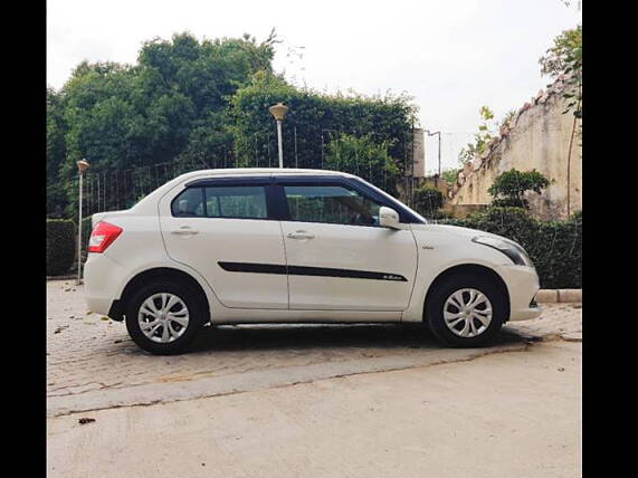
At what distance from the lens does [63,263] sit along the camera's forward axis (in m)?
19.3

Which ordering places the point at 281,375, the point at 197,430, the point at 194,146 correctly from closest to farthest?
the point at 197,430
the point at 281,375
the point at 194,146

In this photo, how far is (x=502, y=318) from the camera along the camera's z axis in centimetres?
612

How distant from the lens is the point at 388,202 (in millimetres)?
6307

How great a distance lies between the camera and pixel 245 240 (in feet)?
19.9

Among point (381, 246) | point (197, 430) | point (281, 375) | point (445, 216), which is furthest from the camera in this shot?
point (445, 216)

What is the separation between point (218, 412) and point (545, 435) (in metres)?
1.95

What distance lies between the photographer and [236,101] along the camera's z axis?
15866 mm

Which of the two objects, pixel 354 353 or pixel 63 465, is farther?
pixel 354 353

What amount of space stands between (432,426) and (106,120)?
2352 cm

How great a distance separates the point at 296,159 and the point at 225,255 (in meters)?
9.49

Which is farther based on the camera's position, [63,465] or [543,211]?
[543,211]

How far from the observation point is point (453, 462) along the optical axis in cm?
319

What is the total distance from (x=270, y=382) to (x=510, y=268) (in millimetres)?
2582

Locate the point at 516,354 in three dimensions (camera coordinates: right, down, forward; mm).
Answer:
(1750, 1023, 5863)

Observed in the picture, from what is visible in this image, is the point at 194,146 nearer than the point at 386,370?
No

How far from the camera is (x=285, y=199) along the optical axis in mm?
6256

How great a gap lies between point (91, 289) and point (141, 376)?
1.21 m

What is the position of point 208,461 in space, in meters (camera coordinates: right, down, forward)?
(-0.55, 1.11, 3.28)

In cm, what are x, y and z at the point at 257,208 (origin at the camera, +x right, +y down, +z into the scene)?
(-58, -29, 625)

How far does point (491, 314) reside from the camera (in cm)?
608

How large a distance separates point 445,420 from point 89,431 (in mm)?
2074

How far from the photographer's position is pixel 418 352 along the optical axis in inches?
235
